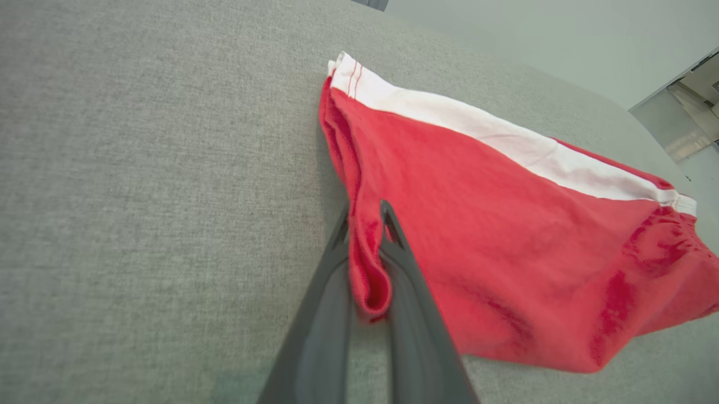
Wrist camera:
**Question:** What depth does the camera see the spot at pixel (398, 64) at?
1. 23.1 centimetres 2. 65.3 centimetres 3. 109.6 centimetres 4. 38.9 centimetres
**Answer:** 1.

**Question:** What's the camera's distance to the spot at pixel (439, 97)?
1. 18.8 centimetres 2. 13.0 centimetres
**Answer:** 1.

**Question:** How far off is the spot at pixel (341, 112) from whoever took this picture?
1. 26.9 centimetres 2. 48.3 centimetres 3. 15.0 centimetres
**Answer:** 3.

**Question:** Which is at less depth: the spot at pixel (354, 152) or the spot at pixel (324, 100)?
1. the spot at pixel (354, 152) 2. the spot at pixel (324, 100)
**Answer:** 1.

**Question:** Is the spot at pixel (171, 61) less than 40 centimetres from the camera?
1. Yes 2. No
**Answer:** 1.

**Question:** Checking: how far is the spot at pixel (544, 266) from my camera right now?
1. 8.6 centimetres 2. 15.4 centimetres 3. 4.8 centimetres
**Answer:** 2.

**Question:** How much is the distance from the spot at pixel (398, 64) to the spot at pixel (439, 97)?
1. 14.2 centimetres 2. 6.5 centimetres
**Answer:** 2.

